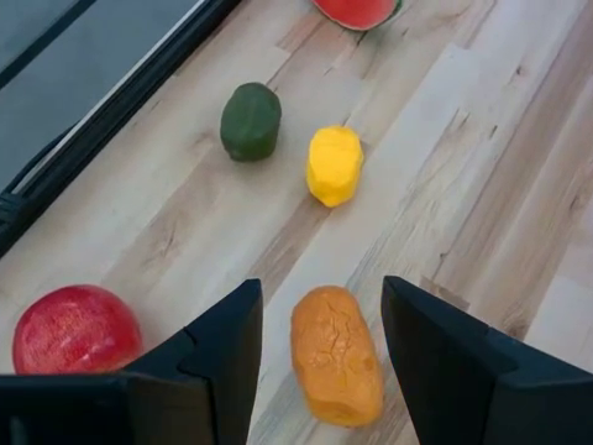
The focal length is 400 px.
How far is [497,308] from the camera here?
0.309m

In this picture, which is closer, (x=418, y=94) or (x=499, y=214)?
(x=499, y=214)

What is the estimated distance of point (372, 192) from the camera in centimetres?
35.5

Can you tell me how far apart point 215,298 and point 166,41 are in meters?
0.283

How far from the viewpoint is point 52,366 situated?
0.245 m

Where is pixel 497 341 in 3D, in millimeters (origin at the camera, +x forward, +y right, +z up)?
(69, 35, -21)

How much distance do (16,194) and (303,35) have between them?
0.325 metres

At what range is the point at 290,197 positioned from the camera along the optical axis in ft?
1.174

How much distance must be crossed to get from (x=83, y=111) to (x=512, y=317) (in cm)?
165.2

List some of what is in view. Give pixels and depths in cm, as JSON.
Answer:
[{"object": "dark green avocado", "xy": [251, 120], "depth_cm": 34.1}, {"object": "red apple", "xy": [77, 333], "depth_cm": 25.3}, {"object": "orange oblong fruit", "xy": [336, 356], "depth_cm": 25.4}]

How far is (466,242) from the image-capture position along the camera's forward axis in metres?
0.331

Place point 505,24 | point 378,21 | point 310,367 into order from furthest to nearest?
point 505,24 → point 378,21 → point 310,367

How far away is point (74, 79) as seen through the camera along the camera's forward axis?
62.90 inches

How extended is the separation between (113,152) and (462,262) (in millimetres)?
336

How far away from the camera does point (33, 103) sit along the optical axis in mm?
1566

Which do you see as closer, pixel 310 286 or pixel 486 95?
pixel 310 286

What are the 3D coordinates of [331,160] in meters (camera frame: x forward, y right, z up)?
(0.320, 0.027, 0.050)

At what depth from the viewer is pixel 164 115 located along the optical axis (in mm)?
402
